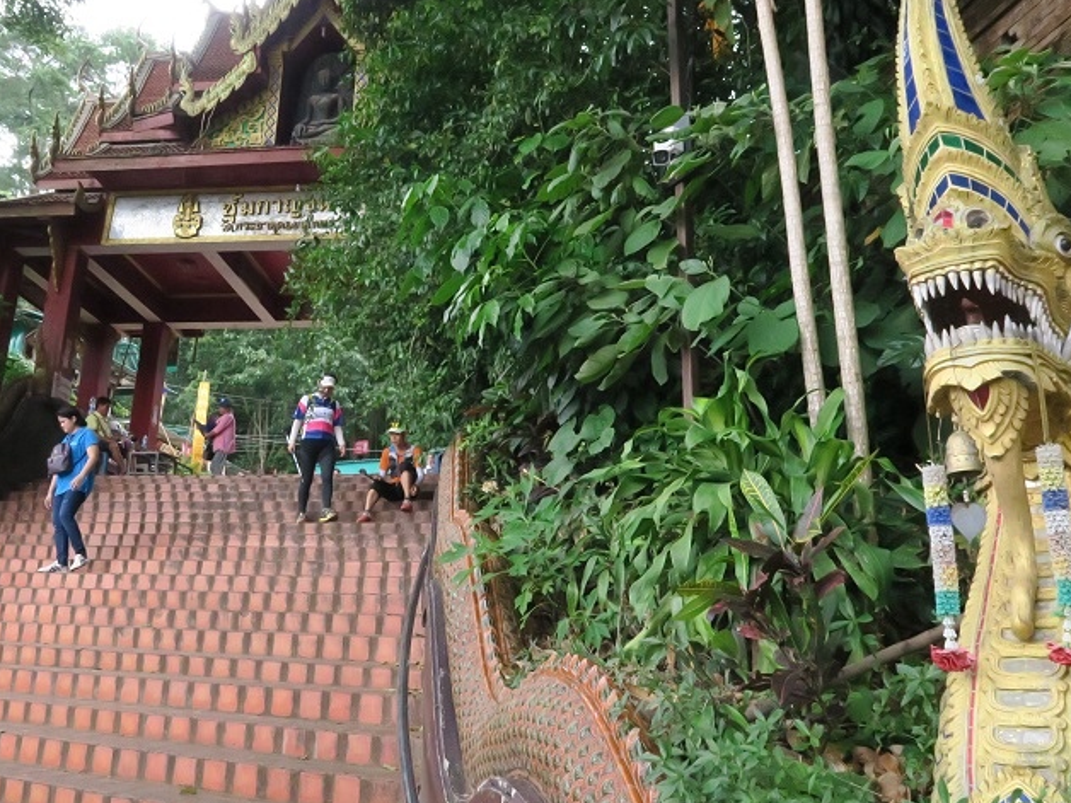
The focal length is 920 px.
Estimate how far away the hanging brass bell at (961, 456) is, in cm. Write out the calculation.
Opposite edges: (958, 429), (958, 477)
Real size ≈ 9.5 cm
Size in the image = 477 - 429 = 48 px
Distance from the camera = focal length · real size / size in the image = 920 · 9.5 / 48 = 182.1 cm
